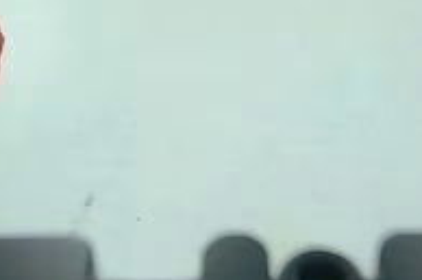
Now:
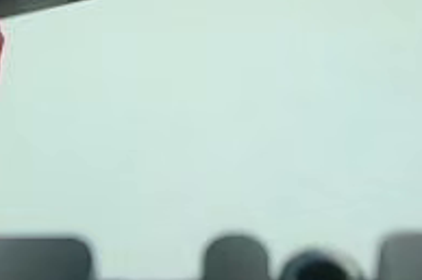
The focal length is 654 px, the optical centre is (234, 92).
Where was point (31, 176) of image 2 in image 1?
[86, 44]
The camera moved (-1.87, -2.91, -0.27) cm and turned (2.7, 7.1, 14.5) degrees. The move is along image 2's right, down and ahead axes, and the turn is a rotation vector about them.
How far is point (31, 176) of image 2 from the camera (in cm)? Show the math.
Match in image 1: (86, 44)
Lens distortion: small
With the camera's turn undone = (86, 44) rotated by (-2.7, -7.1, -14.5) degrees = (-5, 124)
Disparity in y = 124 − 176 = -52 px
Pixels from centre = 124 − 92 = 32 px
Depth = (focal length × move down − pixels from centre × move ahead) ÷ disparity = (654 × (-2.91) − 32 × (-0.27)) ÷ (-52) = (-1903.14 − (-8.64)) ÷ (-52) = -1894.5 ÷ (-52) = 36.4 cm
